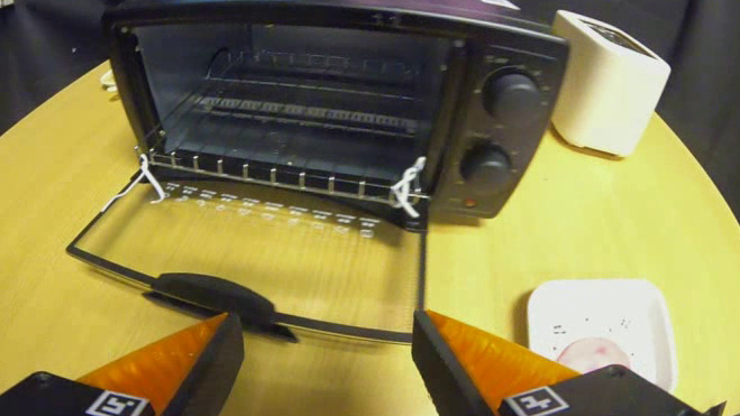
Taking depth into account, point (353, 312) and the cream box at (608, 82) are 0.42 metres apart.
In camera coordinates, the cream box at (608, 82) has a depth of 0.37 metres.
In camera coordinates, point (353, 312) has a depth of 0.25 metres.
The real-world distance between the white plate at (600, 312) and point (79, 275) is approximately 0.44 metres.
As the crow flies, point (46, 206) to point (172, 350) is 0.32 metres.
